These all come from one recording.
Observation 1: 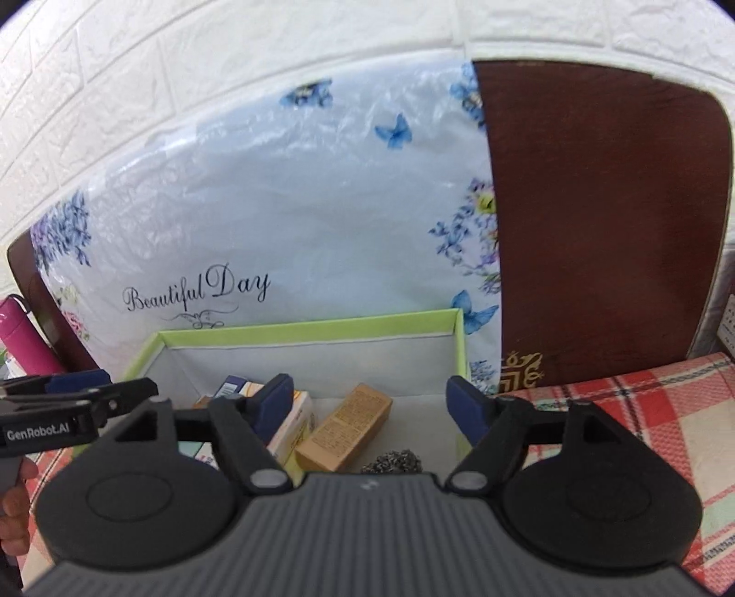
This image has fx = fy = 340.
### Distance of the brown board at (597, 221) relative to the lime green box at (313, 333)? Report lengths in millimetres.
Straight line: 214mm.

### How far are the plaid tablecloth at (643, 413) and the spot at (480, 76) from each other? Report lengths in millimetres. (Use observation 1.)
Close to 265mm.

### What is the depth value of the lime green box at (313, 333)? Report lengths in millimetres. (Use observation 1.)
Somewhere near 250mm.

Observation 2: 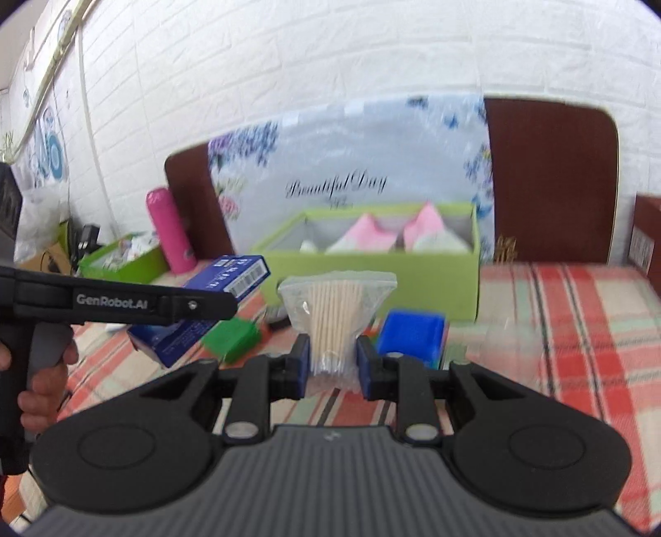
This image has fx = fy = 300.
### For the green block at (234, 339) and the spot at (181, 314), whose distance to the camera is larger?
The green block at (234, 339) is farther.

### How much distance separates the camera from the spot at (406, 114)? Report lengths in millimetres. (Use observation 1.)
Somewhere near 165mm.

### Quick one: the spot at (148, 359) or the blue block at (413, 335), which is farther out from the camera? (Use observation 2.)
The spot at (148, 359) is the more distant one.

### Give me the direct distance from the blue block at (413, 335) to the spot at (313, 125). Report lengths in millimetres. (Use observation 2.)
349mm or so.

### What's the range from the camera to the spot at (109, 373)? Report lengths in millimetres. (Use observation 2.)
Maybe 339mm.

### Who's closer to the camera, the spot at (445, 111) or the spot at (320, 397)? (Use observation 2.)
The spot at (320, 397) sits closer.

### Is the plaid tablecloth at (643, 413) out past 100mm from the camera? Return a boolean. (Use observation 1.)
true

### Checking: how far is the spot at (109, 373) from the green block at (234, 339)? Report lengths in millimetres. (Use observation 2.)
Estimated: 215mm.

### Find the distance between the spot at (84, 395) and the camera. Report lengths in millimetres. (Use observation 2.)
Somewhere near 297mm.

